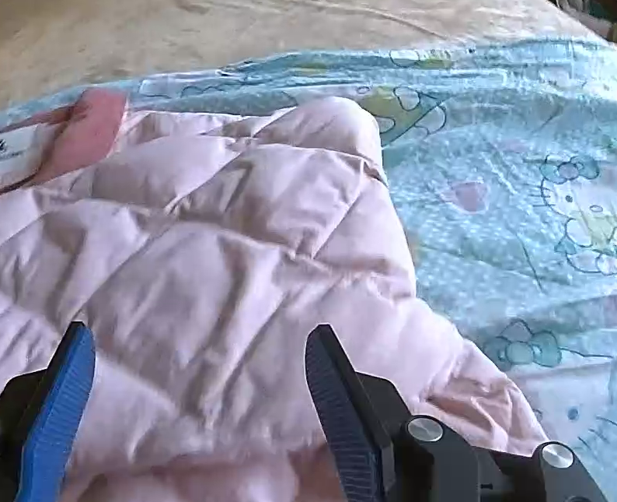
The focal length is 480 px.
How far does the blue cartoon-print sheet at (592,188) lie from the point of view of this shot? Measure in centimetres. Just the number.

29.1

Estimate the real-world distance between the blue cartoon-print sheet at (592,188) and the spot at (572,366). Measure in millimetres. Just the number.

143

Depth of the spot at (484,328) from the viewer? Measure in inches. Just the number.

9.0

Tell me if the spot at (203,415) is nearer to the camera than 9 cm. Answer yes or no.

No

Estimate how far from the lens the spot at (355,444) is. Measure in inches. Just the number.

3.3

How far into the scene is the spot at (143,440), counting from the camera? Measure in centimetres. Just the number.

15.4

